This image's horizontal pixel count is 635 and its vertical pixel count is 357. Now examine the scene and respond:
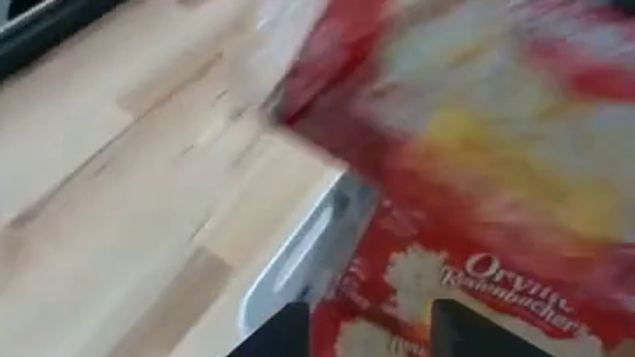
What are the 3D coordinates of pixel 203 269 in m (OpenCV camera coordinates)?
(-0.080, 0.064, 0.392)

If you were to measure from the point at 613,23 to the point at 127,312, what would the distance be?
12.45 inches

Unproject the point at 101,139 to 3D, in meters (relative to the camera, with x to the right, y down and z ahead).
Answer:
(-0.166, -0.029, 0.441)

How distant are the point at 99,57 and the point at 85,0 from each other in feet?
0.192

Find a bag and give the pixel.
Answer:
(498, 301)

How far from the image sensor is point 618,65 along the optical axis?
0.163 m

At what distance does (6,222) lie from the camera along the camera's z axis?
389 mm

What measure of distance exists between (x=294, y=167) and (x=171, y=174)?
0.096m

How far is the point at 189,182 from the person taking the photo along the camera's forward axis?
0.432 metres

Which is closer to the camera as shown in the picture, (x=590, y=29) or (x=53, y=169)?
(x=590, y=29)

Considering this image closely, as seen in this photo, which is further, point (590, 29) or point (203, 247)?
point (203, 247)

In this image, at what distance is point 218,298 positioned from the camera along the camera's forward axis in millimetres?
381

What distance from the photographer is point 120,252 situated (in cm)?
39.0

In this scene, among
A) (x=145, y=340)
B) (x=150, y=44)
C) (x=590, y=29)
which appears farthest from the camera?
(x=150, y=44)

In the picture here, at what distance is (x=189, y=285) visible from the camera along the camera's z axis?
0.383 metres

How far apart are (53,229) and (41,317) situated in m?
0.066

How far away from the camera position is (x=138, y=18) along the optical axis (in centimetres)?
53.8

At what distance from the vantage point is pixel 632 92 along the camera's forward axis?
164 mm
